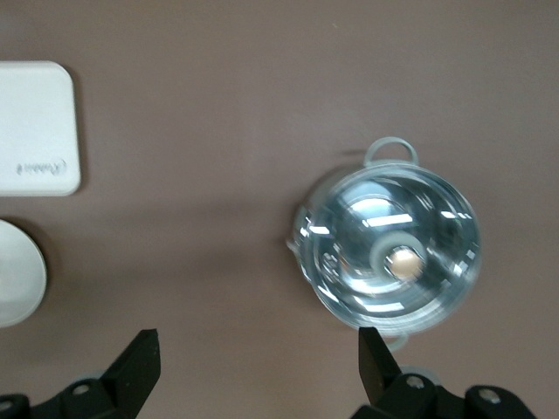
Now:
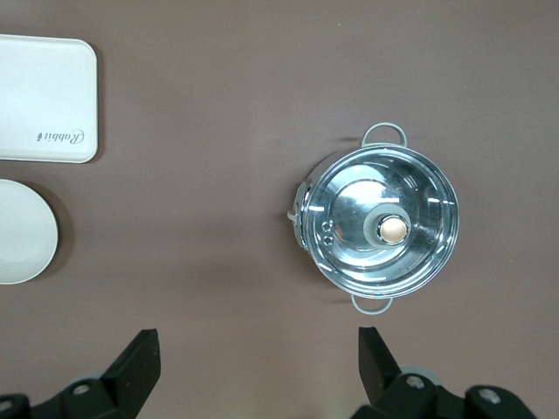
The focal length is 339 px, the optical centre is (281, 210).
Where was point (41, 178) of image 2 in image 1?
[25, 213]
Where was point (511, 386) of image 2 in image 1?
[545, 412]
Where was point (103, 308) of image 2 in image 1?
[100, 345]
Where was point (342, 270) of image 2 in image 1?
[350, 301]
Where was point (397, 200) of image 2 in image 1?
[409, 218]
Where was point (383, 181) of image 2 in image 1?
[391, 198]
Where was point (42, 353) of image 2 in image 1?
[40, 394]
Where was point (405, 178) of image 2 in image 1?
[417, 195]
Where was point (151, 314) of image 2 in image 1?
hidden
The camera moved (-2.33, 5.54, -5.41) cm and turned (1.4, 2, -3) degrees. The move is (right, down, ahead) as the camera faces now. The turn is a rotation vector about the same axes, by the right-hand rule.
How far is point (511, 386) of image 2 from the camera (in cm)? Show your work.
In image 1: (545, 412)
Lens distortion: small
With the camera's turn undone = (545, 412) rotated by (-1.4, -2, 3) degrees = (519, 431)
Parallax in y = 431 - 386 = 45 px
Pixels from centre = 431 - 210 = 221 px
Depth = (focal length * move down - pixels from centre * move ahead) / parallax = (339 * 5.54 - 221 * (-5.41)) / 45 = (1878.06 - (-1195.61)) / 45 = 3073.67 / 45 = 68.3 cm
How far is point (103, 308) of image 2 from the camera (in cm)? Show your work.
In image 1: (100, 345)
Lens distortion: small
With the camera's turn undone = (100, 345) rotated by (-1.4, -2, 3) degrees = (75, 347)
Parallax in y = 347 - 308 = 39 px
Pixels from centre = 347 - 210 = 137 px
Depth = (focal length * move down - pixels from centre * move ahead) / parallax = (339 * 5.54 - 137 * (-5.41)) / 39 = (1878.06 - (-741.17)) / 39 = 2619.23 / 39 = 67.2 cm
